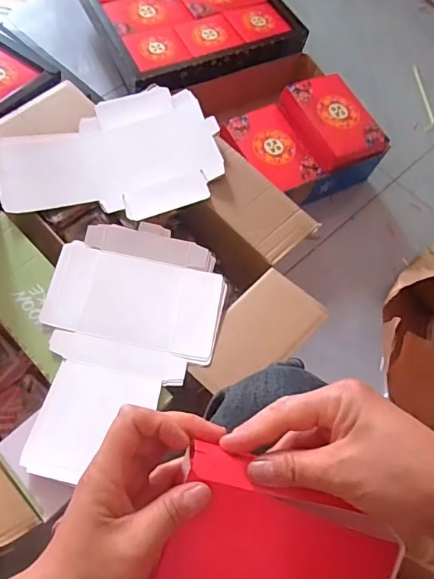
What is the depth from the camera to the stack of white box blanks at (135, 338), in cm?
60.1
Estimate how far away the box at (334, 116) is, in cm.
91.6
